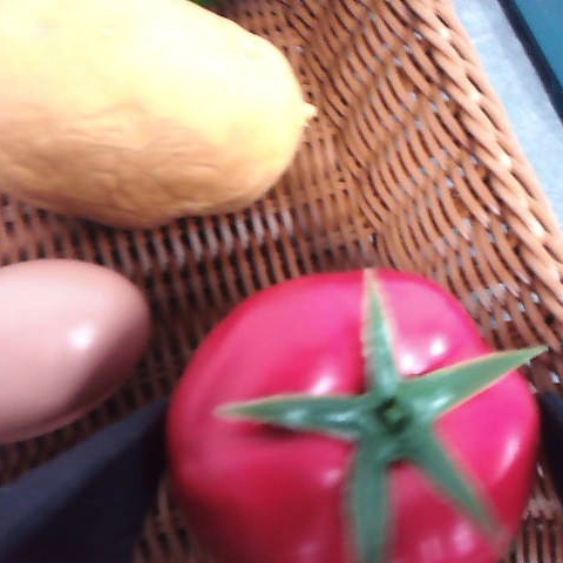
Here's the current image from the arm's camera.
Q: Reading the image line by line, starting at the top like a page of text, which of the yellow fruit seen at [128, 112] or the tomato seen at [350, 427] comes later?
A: the tomato
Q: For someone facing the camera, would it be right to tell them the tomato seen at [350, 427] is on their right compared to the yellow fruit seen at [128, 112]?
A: no
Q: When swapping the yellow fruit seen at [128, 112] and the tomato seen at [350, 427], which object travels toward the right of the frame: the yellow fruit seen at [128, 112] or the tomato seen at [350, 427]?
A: the yellow fruit
